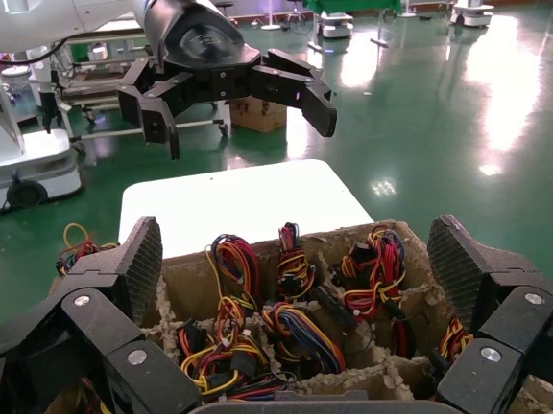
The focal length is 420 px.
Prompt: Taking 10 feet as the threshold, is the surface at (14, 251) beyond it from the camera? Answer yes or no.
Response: no

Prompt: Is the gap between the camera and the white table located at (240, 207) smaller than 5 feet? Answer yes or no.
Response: yes

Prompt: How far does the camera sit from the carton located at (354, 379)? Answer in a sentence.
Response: The depth is 1.1 feet.

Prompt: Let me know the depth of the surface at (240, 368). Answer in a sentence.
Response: The camera is 1.0 feet from the surface at (240, 368).

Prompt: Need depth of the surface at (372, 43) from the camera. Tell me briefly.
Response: Estimated at 15.8 feet.

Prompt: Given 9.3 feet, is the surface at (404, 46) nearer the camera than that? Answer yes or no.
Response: no

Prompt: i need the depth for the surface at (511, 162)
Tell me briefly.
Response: 8.0 feet, roughly.

